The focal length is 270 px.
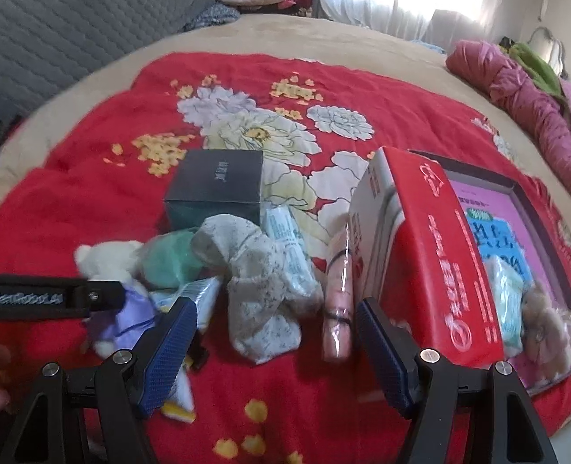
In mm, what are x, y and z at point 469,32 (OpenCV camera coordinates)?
(1951, -2072, 1772)

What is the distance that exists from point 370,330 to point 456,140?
469 millimetres

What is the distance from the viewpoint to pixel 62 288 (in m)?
0.09

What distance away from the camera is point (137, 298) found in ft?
0.55

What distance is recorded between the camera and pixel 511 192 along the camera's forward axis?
0.33 metres

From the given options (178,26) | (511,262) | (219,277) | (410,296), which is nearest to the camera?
(410,296)

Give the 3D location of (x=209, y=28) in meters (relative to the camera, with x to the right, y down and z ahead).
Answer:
(-0.334, -0.904, 0.928)

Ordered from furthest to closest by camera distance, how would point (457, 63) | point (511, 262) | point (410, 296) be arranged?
point (457, 63) → point (511, 262) → point (410, 296)

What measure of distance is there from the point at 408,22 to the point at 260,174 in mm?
2881

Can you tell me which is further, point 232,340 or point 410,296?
point 232,340

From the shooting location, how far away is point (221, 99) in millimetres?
431

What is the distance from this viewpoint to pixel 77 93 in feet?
1.47

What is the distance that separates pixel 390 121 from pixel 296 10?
1646 millimetres

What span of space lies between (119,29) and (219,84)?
606mm

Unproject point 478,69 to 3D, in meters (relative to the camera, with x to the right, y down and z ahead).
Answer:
(0.762, -0.634, 0.723)

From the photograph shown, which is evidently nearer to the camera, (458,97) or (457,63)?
(458,97)

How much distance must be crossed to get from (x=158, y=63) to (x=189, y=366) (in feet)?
1.99

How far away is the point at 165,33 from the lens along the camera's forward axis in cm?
86.4

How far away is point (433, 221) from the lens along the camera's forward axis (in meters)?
0.16

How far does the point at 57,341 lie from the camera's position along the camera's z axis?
0.15 m

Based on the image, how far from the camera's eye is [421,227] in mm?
155

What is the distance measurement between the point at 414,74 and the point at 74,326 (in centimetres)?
98.8

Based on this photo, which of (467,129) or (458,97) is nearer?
(467,129)
